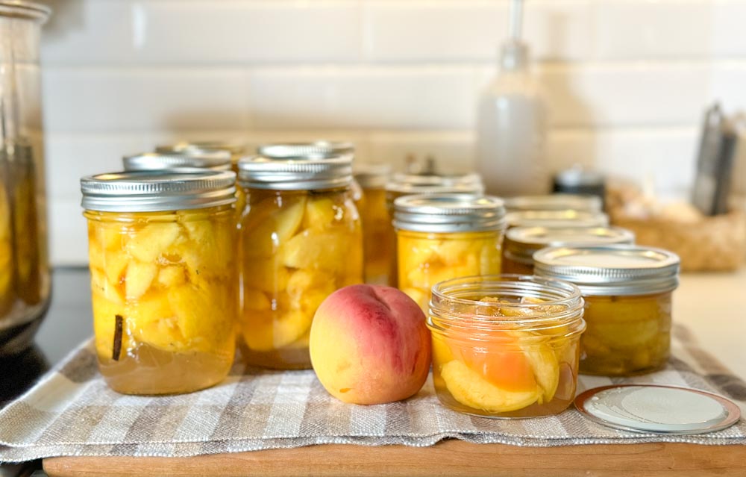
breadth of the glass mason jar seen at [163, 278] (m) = 0.080
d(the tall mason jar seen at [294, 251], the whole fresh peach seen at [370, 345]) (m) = 0.090
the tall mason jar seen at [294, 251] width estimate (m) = 0.072
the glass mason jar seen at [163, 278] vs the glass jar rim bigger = glass mason jar
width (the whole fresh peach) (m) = 0.071
